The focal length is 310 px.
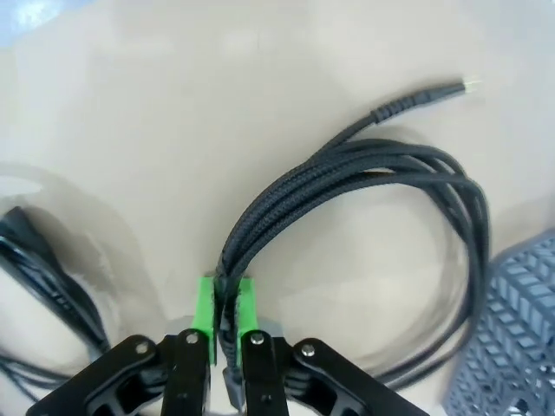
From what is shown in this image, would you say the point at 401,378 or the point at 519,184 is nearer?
the point at 519,184

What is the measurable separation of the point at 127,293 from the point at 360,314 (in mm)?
128

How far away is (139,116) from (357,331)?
6.44 inches

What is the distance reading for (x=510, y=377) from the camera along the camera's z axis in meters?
0.148

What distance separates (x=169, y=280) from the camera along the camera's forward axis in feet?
0.477

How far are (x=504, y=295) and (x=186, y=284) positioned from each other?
19.0 centimetres

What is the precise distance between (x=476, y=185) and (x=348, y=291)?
0.088 metres

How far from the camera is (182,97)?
112 mm

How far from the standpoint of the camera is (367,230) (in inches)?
5.85

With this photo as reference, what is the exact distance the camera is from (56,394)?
0.202ft

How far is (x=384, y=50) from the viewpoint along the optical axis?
114 mm

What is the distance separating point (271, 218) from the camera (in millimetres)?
123

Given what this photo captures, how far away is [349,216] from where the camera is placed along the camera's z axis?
0.144 metres

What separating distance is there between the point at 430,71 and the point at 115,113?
0.444ft

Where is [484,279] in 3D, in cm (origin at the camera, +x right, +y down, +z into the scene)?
(13.0, 4.1, 16.7)

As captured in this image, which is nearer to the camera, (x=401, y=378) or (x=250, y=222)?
(x=250, y=222)

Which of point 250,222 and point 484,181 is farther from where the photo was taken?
point 484,181

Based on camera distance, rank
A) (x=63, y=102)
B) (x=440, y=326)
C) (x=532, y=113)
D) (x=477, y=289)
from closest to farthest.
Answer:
(x=63, y=102), (x=532, y=113), (x=477, y=289), (x=440, y=326)

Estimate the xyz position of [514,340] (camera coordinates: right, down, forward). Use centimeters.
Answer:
(14.9, 7.9, 14.7)

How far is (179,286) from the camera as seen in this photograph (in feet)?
0.483

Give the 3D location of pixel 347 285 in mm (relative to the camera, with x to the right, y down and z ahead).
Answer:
(37, 37, 161)

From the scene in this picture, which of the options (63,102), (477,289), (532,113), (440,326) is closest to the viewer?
(63,102)

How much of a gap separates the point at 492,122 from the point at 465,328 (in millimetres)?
150
